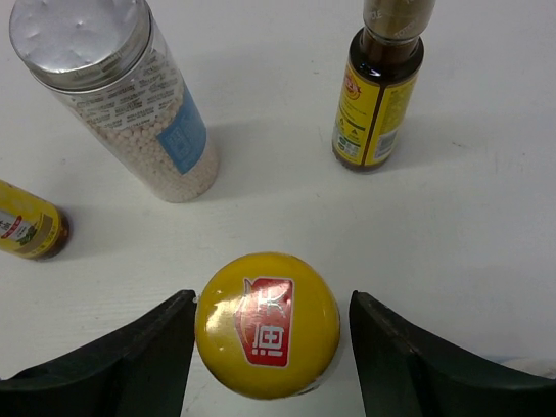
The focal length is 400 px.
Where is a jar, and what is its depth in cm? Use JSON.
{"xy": [98, 53], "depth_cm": 15.9}
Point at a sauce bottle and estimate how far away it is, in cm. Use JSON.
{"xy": [387, 50], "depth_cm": 18.2}
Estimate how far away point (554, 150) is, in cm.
28.4
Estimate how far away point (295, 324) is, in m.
0.080
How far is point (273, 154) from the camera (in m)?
0.301
